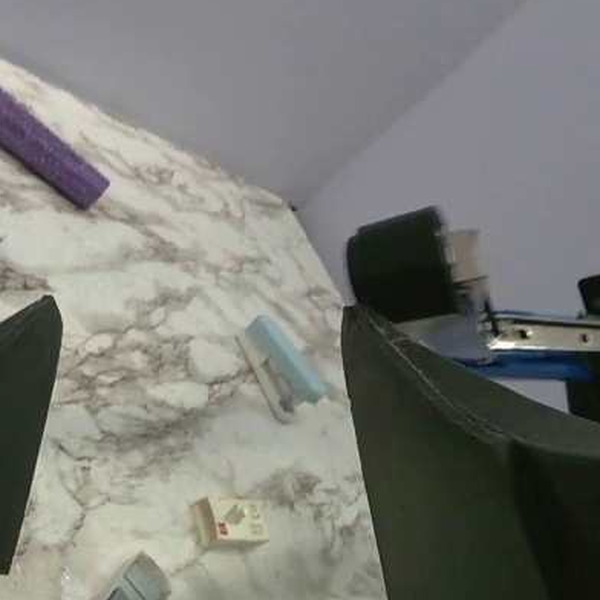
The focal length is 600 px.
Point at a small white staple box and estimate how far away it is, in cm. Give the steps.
Pixel: (228, 522)
Endpoints: (230, 500), (232, 546)
Apparent span = √((232 − 230)² + (546 − 500)²) = 46 px
Physical span ≈ 3.1 cm
Depth = focal length × physical span ÷ apparent span = 600 × 3.1 ÷ 46 = 40.4 cm
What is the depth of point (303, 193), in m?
1.08
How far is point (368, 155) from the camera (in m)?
1.04
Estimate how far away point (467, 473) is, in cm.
7.2
